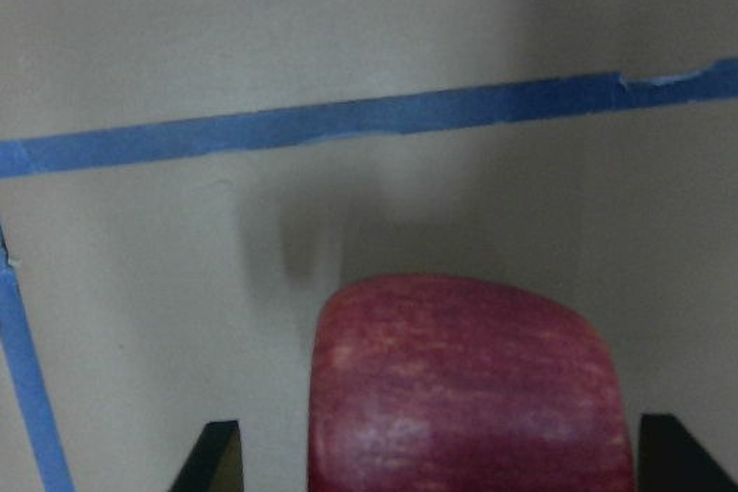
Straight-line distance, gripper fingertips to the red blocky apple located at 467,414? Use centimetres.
approx. 4.0 centimetres
